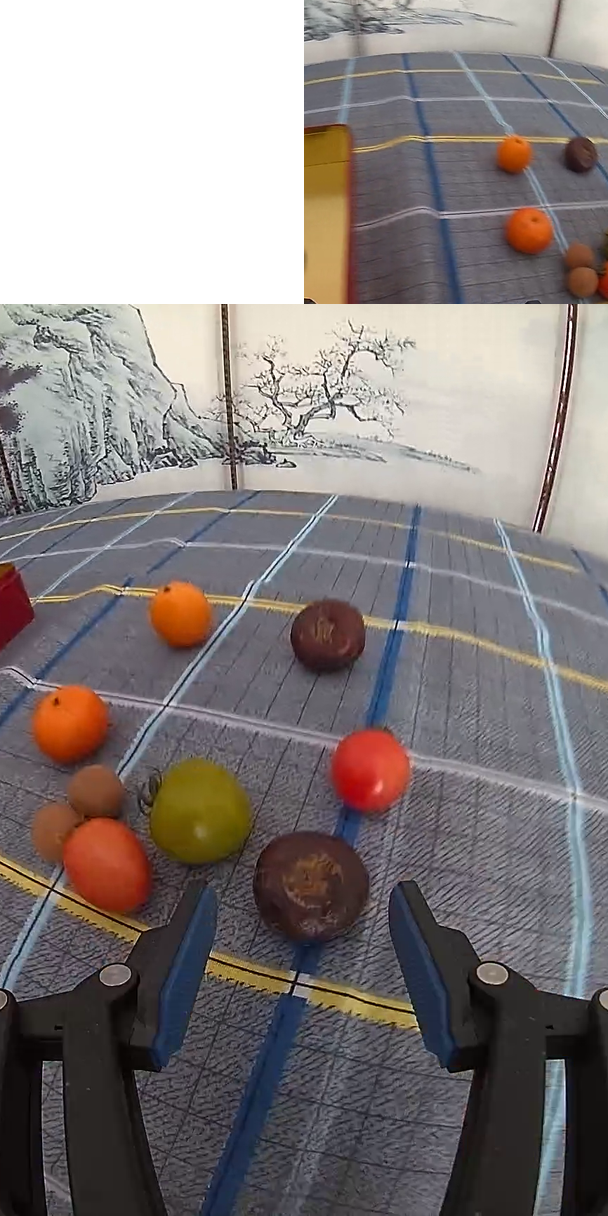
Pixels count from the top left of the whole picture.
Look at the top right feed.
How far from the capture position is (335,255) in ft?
0.709

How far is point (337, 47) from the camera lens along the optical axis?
65.8 centimetres

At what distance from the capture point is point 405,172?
0.291 meters

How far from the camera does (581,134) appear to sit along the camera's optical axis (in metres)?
0.402

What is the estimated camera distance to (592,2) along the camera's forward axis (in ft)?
2.288

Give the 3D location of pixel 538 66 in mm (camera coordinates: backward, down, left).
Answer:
(-601, -185, -173)

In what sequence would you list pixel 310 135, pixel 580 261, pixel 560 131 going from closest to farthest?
pixel 580 261 → pixel 310 135 → pixel 560 131

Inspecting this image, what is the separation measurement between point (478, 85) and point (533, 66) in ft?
0.604

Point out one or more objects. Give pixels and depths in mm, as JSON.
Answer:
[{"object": "gold-lined red toffee tin", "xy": [323, 164], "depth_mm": 297}]

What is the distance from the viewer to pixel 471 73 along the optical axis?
0.522 metres

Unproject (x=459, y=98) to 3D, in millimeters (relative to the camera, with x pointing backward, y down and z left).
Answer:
(-440, -80, -6)

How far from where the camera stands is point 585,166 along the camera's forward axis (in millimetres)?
321

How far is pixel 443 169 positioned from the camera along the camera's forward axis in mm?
308

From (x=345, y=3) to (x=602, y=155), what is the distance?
60.5 centimetres

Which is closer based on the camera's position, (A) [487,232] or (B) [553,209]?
(A) [487,232]

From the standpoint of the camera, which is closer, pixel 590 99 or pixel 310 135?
pixel 310 135

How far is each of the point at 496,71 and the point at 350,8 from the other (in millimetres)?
367

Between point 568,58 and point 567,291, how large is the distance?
0.730 meters
